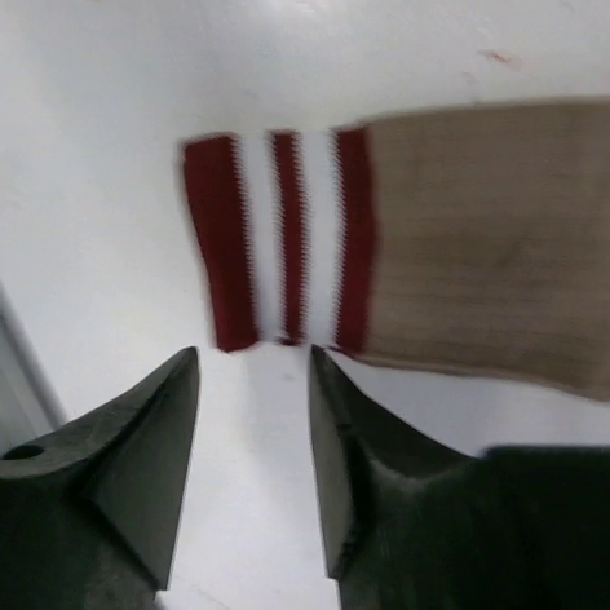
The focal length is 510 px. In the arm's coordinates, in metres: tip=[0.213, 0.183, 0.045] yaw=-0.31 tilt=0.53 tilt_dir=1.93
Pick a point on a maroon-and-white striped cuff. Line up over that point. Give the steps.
Maroon-and-white striped cuff: pixel (281, 206)
Spot straight below the gripper: (290, 307)
Error right in the picture: about -0.003 m
Error up in the picture: about 0.037 m
Picture right, in the arm's axes = (cos(yaw), sin(yaw)) = (cos(-0.31), sin(-0.31)) = (0.952, -0.305)
Picture up, in the arm's axes = (-sin(yaw), cos(yaw)) = (0.305, 0.952)
Move = error right * picture right + error up * picture up = -0.003 * (0.952, -0.305) + 0.037 * (0.305, 0.952) = (0.008, 0.036) m
Goal = tip + move = (0.213, 0.183) + (0.008, 0.036) = (0.221, 0.219) m
Distance to move = sqrt(0.008^2 + 0.036^2) = 0.037 m
Lined up already (within 0.02 m)? 0.037 >= 0.02, so no
